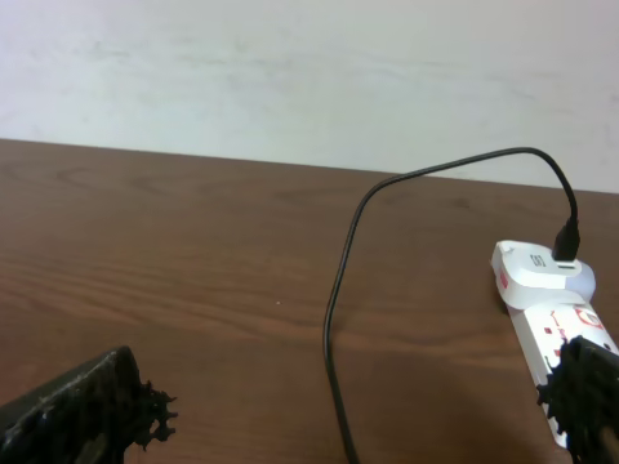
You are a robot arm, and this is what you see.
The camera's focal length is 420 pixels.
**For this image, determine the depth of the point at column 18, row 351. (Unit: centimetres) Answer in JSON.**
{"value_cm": 32.2}

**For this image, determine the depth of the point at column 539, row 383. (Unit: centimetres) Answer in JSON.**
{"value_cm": 28.5}

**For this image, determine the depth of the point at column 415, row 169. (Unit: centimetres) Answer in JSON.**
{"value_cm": 60.2}

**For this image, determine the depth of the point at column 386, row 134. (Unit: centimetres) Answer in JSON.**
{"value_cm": 58.4}

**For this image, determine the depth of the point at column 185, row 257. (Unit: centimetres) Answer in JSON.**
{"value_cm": 42.3}

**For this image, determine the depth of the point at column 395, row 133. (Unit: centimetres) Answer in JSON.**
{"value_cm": 58.1}

